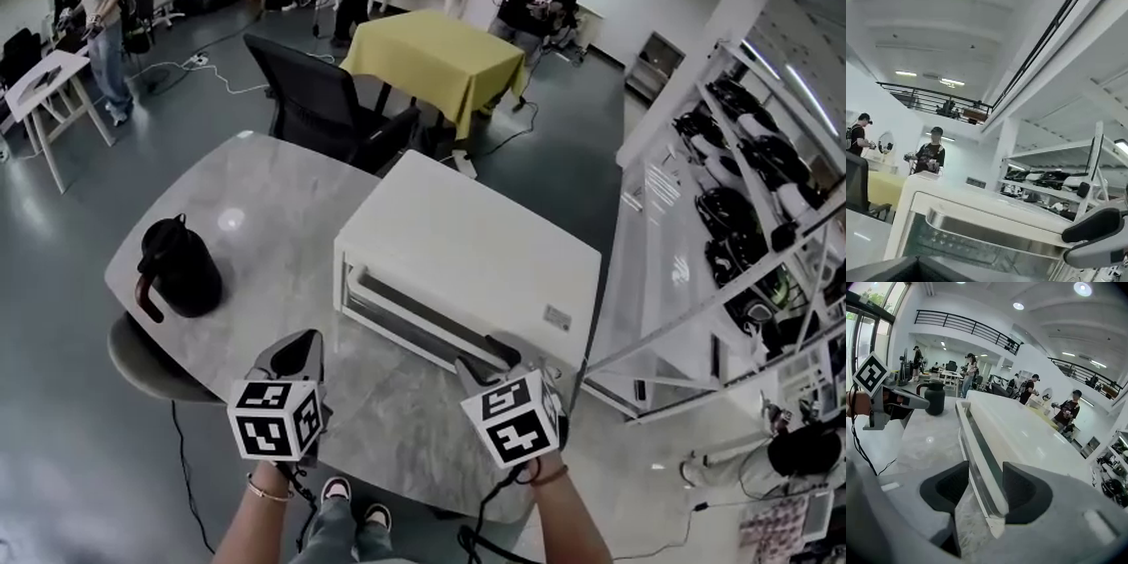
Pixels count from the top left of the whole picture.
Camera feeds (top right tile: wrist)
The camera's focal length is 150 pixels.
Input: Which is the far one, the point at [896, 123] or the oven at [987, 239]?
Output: the point at [896, 123]
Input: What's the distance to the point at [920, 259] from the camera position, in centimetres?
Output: ~7.5 centimetres
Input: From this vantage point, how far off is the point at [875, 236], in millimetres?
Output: ~341 millimetres
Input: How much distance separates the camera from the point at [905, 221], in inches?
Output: ~6.7 inches
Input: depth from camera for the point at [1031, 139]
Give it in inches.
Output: ~177.3 inches
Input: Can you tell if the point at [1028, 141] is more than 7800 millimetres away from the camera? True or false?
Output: false
